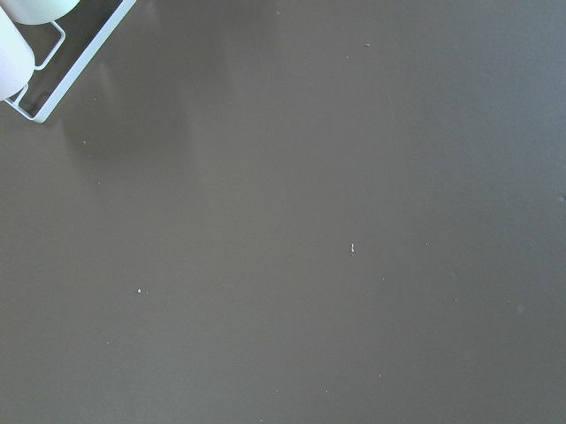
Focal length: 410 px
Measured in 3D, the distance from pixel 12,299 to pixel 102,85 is 0.226 m.
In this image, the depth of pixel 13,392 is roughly 0.399 m.
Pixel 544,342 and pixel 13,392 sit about 0.512 m from each other.
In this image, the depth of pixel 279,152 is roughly 0.393 m.
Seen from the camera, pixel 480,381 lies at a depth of 0.387 m.
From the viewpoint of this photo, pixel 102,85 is 0.397 m away.
